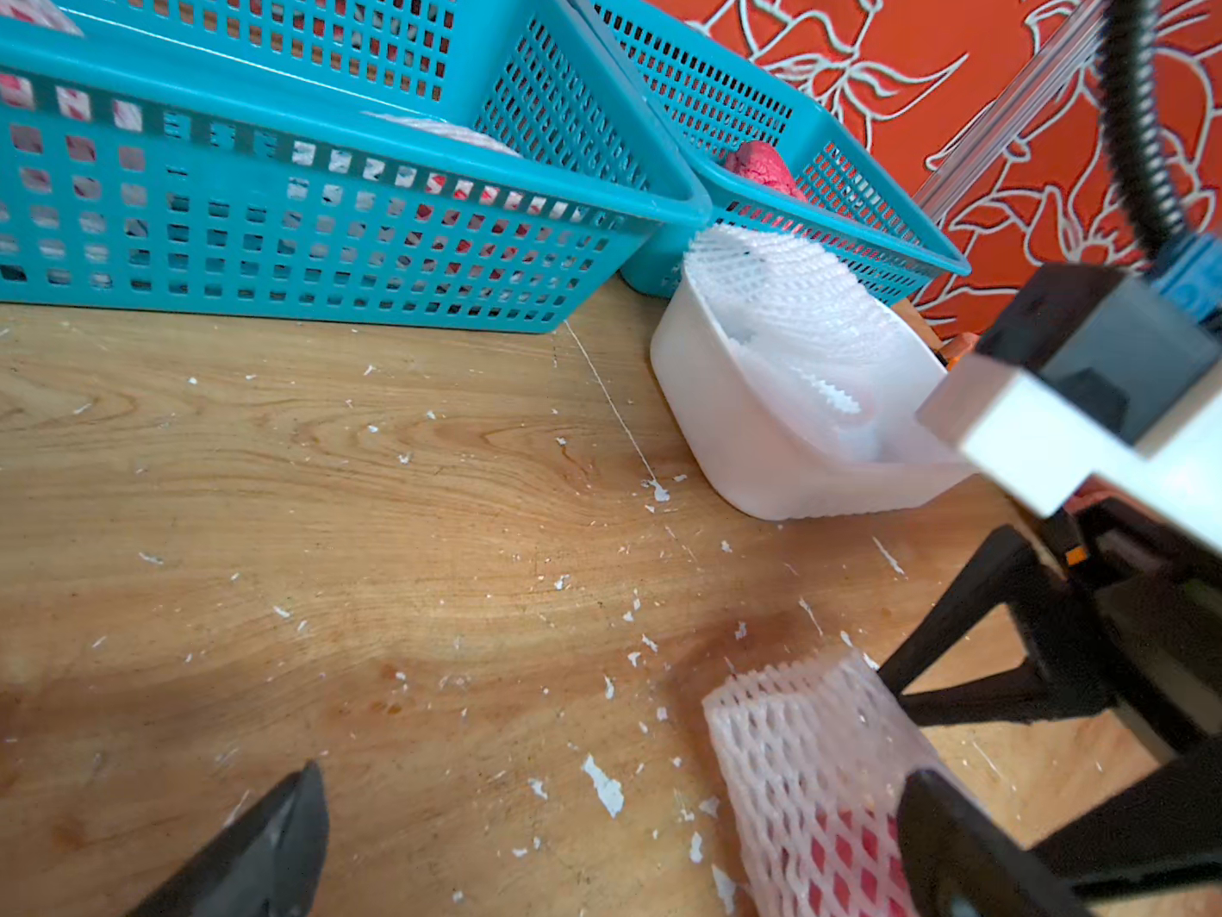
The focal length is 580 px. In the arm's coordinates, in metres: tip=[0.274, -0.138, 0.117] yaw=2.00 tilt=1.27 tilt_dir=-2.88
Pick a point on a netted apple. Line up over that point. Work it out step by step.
Netted apple: pixel (819, 812)
Spot straight below the gripper: (445, 909)
Error right in the image ~ 0.106 m
Error up in the image ~ 0.026 m
Image right, in the arm's axes = (cos(yaw), sin(yaw)) = (cos(2.00), sin(2.00)) = (-0.416, 0.909)
Image up, in the arm's axes = (-sin(yaw), cos(yaw)) = (-0.909, -0.416)
Move = error right * image right + error up * image up = 0.106 * (-0.416, 0.909) + 0.026 * (-0.909, -0.416) = (-0.068, 0.086) m
Target = tip + move = (0.274, -0.138) + (-0.068, 0.086) = (0.206, -0.052) m
Distance to move = sqrt((-0.068)**2 + 0.086**2) = 0.110 m
Already lined up (within 0.02 m)? 0.110 >= 0.02, so no
